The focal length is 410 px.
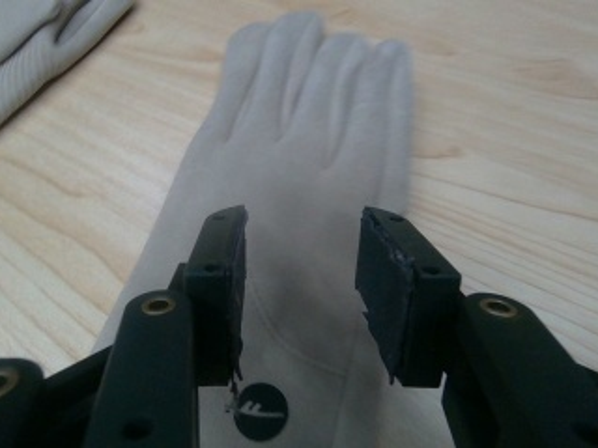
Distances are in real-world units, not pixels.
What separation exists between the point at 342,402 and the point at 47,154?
15.1 cm

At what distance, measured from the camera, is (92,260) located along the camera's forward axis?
0.140 meters

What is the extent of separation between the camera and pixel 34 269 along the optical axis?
0.450ft

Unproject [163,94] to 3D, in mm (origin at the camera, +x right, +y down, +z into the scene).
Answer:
(-63, -60, 182)

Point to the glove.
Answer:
[307, 157]

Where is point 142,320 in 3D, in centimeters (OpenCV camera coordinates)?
(-2.6, 1.6, 6.5)

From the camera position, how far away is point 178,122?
174mm

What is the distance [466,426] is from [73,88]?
0.201 meters

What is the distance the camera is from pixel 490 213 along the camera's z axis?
0.156 metres

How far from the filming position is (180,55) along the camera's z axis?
19.5cm

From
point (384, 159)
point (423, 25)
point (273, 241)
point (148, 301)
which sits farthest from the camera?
point (423, 25)

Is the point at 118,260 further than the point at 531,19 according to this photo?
No

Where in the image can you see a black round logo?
[260, 413]

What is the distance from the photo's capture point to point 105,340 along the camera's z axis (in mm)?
124

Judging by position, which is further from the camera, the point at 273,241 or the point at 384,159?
the point at 384,159

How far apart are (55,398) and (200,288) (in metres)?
0.028

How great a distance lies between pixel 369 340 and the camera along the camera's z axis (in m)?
0.115

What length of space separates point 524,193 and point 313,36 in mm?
116

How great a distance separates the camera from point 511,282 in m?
0.143
